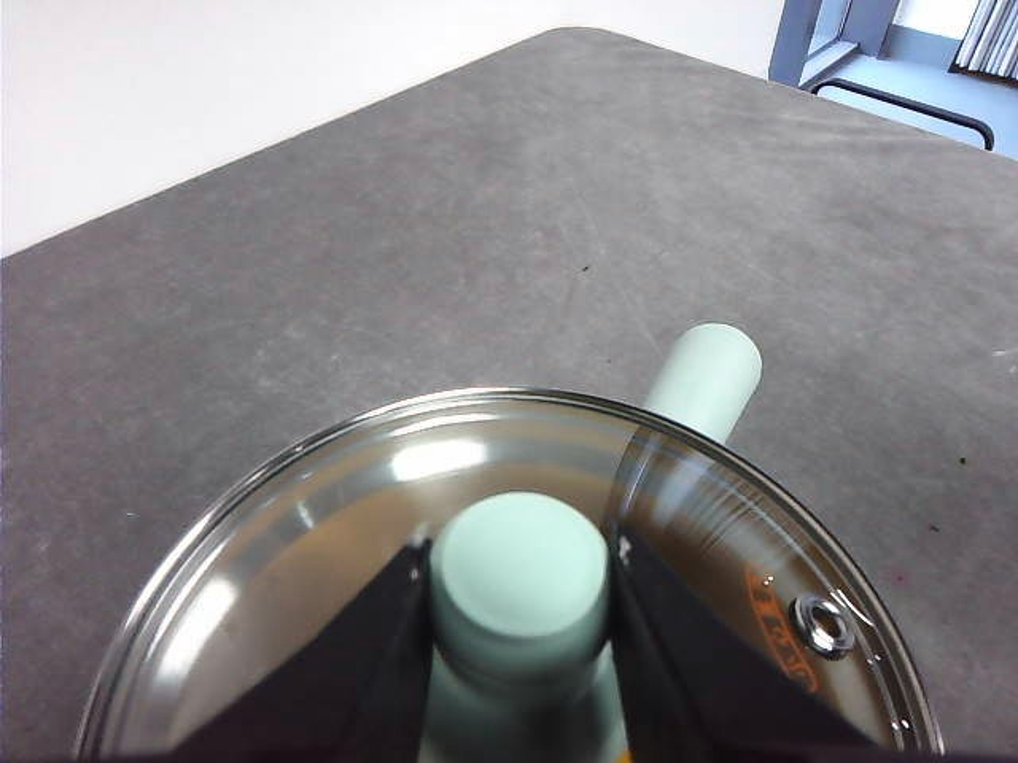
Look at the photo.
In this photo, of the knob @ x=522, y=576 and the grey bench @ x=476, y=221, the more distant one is the grey bench.
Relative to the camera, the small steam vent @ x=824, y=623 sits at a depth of 15.5cm.
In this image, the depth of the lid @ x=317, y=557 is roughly 16.8cm.
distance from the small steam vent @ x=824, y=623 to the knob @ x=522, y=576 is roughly 8.2cm
